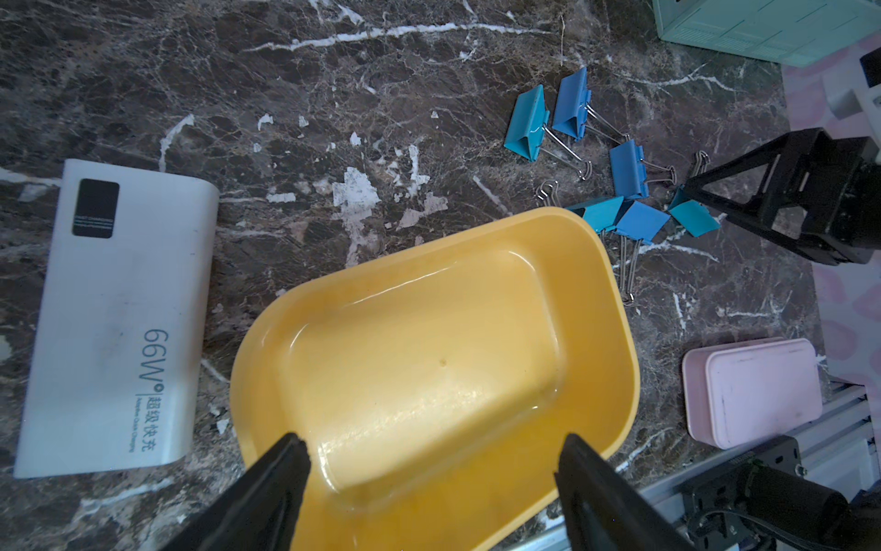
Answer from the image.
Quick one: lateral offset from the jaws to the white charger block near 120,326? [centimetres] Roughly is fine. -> 16cm left
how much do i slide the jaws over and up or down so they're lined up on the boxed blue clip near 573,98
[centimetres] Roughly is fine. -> 13cm right / 9cm up
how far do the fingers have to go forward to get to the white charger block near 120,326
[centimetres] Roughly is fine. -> approx. 7cm
